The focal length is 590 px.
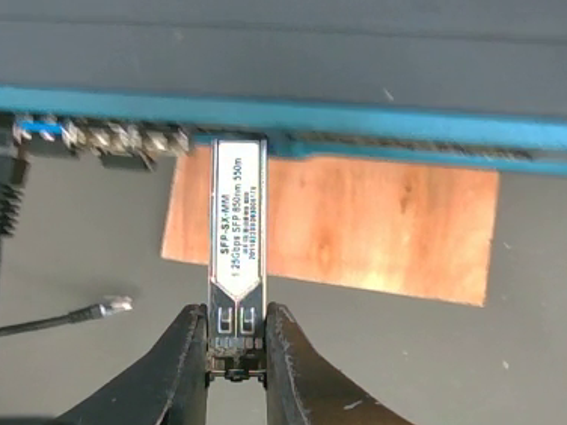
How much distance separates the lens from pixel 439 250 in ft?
1.336

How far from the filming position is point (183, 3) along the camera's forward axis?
12.9 centimetres

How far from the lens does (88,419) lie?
0.242 ft

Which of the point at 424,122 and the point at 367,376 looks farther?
the point at 367,376

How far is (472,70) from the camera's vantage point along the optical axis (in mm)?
122

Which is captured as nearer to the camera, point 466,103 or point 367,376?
point 466,103

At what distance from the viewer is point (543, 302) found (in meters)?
0.408

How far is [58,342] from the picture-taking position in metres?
0.420

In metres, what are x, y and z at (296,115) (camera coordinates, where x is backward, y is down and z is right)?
(-0.125, -0.020, 0.002)

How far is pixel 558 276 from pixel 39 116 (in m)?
0.371

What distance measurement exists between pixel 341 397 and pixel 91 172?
38.7cm

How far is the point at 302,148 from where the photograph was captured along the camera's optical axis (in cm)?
15.8

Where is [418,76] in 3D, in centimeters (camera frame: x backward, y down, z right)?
(-12.3, -2.7, 2.7)

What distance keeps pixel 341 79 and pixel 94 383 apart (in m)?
0.361

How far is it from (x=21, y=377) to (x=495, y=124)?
40.5 centimetres

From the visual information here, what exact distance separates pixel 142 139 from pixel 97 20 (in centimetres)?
2.8

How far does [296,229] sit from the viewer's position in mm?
414

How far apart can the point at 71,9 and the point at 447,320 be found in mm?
342

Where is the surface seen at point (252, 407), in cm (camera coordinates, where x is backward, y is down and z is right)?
(-40.6, 13.7, -2.2)

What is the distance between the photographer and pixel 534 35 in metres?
0.121

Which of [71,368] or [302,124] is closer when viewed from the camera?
[302,124]
